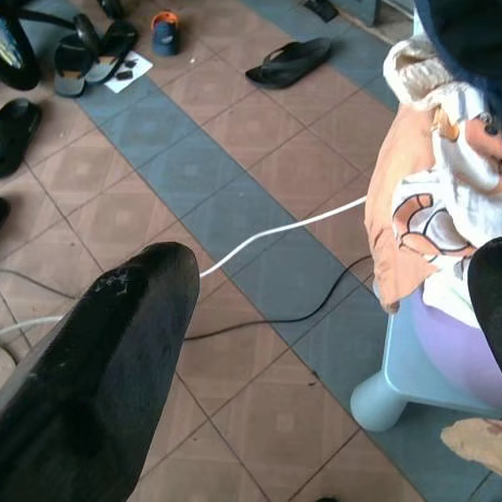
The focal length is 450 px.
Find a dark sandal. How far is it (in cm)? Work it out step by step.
Position in the image: (292, 62)
Endpoints: (256, 85), (326, 39)
Apparent size = sqrt((326 - 256)**2 + (85 - 39)**2) = 84 px
Physical size ~ 22.4 cm
Depth = focal length * physical size / apparent size = 450 * 22.4 / 84 = 120.0 cm
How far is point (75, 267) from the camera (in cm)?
97.5
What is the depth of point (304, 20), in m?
1.240
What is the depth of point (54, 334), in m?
0.063
